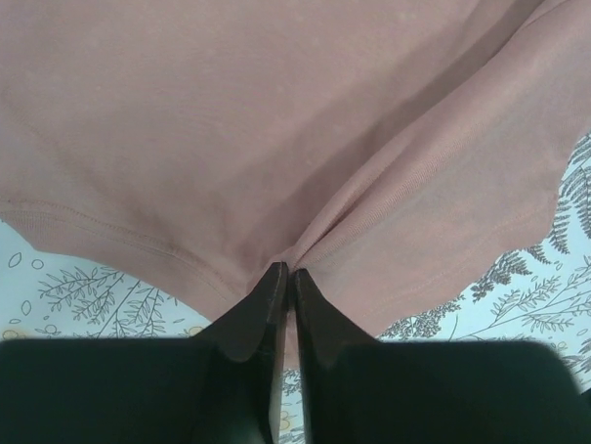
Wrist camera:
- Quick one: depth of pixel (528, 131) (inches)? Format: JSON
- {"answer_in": 7.3}
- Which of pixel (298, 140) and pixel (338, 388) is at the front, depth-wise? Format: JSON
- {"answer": "pixel (338, 388)"}
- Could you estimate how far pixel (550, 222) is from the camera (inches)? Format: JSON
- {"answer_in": 8.7}
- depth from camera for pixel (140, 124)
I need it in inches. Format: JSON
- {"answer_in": 7.1}
